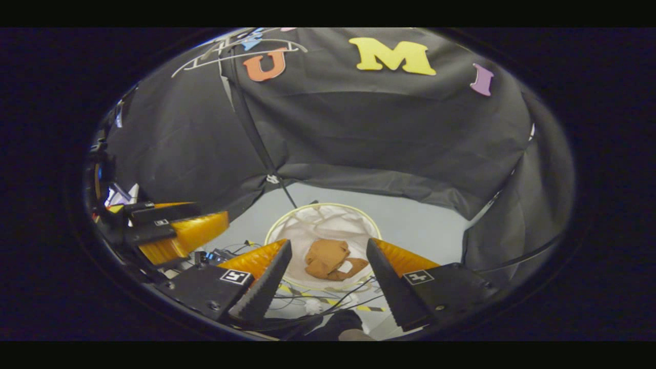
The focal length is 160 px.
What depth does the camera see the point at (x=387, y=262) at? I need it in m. ~0.098 metres
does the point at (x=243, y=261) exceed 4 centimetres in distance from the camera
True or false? True
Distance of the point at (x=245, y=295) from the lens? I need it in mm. ~53 millimetres
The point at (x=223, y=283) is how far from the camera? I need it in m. ~0.054 metres
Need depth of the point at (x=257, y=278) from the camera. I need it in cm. ~7.7 centimetres
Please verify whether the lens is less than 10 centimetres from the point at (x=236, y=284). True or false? True
